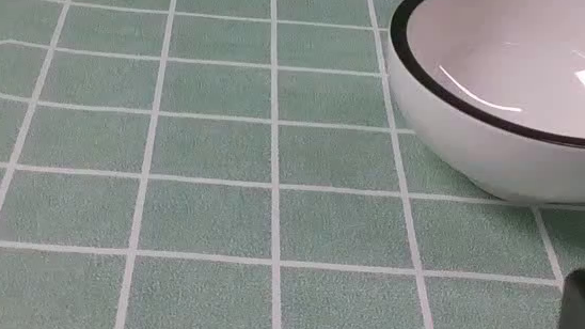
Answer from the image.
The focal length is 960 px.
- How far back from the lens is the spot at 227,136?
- That's 0.372 meters.
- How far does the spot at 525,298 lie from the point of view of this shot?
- 0.321 meters, roughly.
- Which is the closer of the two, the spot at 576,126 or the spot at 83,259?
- Closer: the spot at 83,259
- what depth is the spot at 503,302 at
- Maybe 0.318 meters.
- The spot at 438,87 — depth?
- Roughly 0.317 meters.
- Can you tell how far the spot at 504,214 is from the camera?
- The depth is 0.353 meters.
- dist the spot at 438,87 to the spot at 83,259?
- They're about 0.128 meters apart.
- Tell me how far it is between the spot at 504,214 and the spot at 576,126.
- approx 0.048 meters
